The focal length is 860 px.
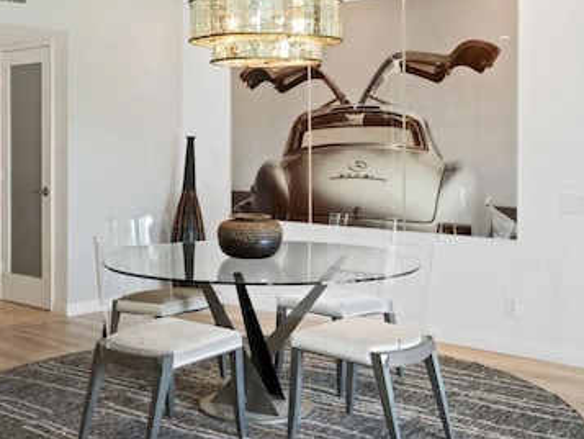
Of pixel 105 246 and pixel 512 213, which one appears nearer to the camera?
pixel 105 246

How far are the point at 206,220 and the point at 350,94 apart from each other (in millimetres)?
1701

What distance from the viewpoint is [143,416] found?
157 inches

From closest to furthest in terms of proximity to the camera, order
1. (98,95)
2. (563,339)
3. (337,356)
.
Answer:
(337,356)
(563,339)
(98,95)

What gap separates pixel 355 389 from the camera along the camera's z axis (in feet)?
14.4

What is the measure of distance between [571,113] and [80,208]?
11.6 ft

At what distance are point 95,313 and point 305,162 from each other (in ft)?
6.37

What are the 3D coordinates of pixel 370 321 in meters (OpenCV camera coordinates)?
(0.35, 0.46, 3.91)

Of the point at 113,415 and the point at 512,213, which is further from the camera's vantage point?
the point at 512,213

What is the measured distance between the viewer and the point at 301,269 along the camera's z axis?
3.79m

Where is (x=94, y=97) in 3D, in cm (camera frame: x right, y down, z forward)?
(-149, -92, 641)

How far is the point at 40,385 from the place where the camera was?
4.50 meters

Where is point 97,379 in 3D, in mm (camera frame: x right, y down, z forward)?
(-804, 657, 3569)

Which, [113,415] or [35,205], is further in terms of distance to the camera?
[35,205]

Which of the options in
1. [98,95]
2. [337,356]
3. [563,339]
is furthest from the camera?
[98,95]

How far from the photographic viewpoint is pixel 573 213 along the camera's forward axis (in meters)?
5.03

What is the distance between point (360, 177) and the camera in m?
5.93

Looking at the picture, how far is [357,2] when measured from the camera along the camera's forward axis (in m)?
5.89

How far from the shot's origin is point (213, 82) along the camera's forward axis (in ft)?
22.4

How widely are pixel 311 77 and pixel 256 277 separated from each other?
2.93m

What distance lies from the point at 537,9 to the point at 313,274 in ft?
8.09

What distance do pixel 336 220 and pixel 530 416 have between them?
2102 mm

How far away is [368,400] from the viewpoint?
4.28 meters
